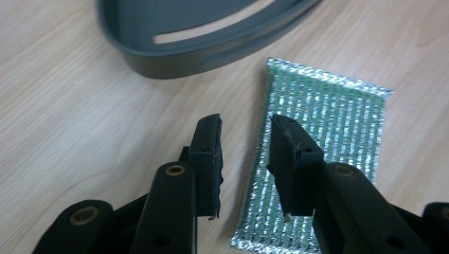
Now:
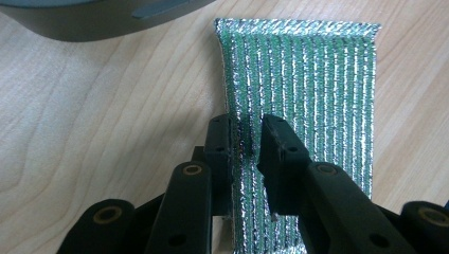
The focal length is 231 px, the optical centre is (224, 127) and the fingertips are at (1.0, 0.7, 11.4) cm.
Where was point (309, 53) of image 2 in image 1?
[330, 94]
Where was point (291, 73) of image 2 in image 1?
[313, 104]
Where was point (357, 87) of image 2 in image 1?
[365, 129]
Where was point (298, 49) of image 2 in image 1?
[322, 89]
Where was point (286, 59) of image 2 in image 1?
[311, 94]
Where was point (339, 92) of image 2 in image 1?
[349, 129]
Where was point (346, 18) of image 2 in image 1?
[362, 78]
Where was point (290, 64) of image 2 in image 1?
[314, 98]
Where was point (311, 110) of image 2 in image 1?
[324, 135]
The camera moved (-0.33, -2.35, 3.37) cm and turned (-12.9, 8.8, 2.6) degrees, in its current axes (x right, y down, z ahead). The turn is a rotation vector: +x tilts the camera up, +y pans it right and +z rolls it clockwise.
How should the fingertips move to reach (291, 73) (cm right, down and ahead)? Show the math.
In image 1: (313, 104)
Lens distortion: small
With the camera's turn undone = (313, 104) rotated by (12.9, -8.8, -2.6) degrees = (275, 48)
Parallax in y = 48 - 73 = -25 px
Pixels from centre = 48 - 127 = -79 px
Depth = (focal length × move down - pixels from centre × move ahead) / parallax = (231 × (-2.35) - (-79) × 3.37) / (-25) = (-542.85 - (-266.23)) / (-25) = -276.62 / (-25) = 11.1 cm
Right of the camera = (x - centre x) × depth / focal length = (291 - 224) × 11.1 / 231 = 3.2 cm
Down from the camera = (y - centre y) × depth / focal length = (73 - 127) × 11.1 / 231 = -2.6 cm
Offset = (right, down, depth) - fingertips = (3.2, -2.6, 11.1) - (1.0, 0.7, 11.4) = (2.2, -3.3, -0.3) cm
If I closed now, would that point be between the fingertips? no
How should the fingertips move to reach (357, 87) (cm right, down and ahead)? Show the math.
In image 1: (365, 129)
Lens distortion: small
With the camera's turn undone = (365, 129) rotated by (12.9, -8.8, -2.6) degrees = (322, 73)
Parallax in x = 322 - 357 = -35 px
Pixels from centre = 322 - 224 = 98 px
Depth = (focal length × move right - pixels from centre × move ahead) / parallax = (231 × (-0.33) - 98 × 3.37) / (-35) = (-76.23 - 330.26) / (-35) = -406.49 / (-35) = 11.6 cm
Right of the camera = (x - centre x) × depth / focal length = (357 - 224) × 11.6 / 231 = 6.7 cm
Down from the camera = (y - centre y) × depth / focal length = (87 - 127) × 11.6 / 231 = -2.0 cm
Offset = (right, down, depth) - fingertips = (6.7, -2.0, 11.6) - (1.0, 0.7, 11.4) = (5.7, -2.7, 0.2) cm
If I closed now, would that point be between the fingertips? no
